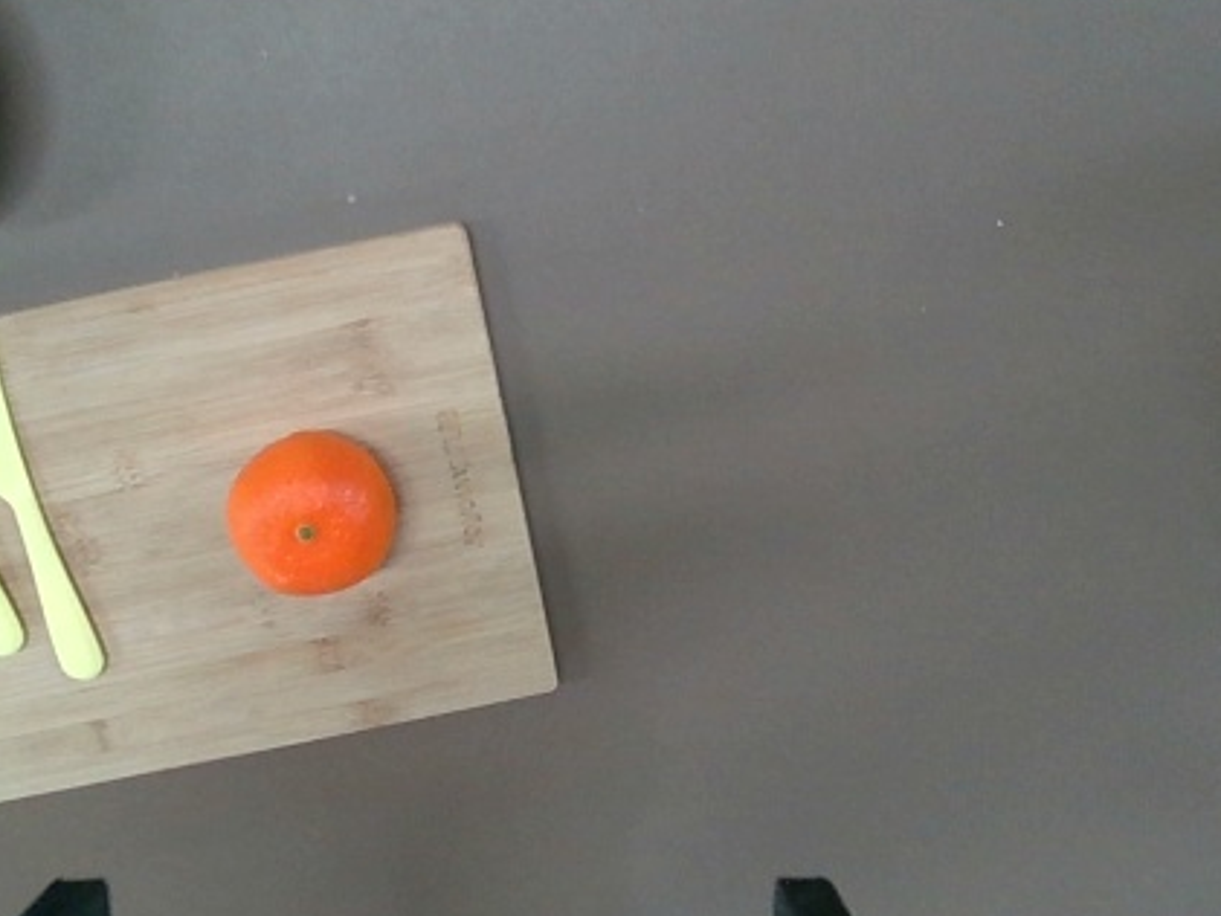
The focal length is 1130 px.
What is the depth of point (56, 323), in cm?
51.1
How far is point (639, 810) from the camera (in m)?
0.609
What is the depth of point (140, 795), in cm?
59.0
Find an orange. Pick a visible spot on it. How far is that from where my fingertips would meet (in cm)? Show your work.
Where the fingertips would meet: at (446, 904), depth: about 16.4 cm
Orange: at (311, 511), depth: about 48.6 cm
Forward = object depth - fingertip depth = 48.6 - 16.4 = 32.2 cm
Right of the fingertips: about -7.8 cm
Down from the fingertips: about -4.8 cm
Total distance = sqrt(forward^2 + right^2 + down^2) = sqrt(32.2^2 + (-7.8)^2 + (-4.8)^2) = 33.5 cm
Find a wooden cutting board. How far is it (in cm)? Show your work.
Pixel: (149, 392)
Edge pixels: (137, 289), (230, 755)
Apparent size = sqrt((230 - 137)^2 + (755 - 289)^2) = 475 px
True size: about 23.7 cm
Distance = focal length * true size / apparent size = 1130 * 23.7 / 475 = 56.4 cm
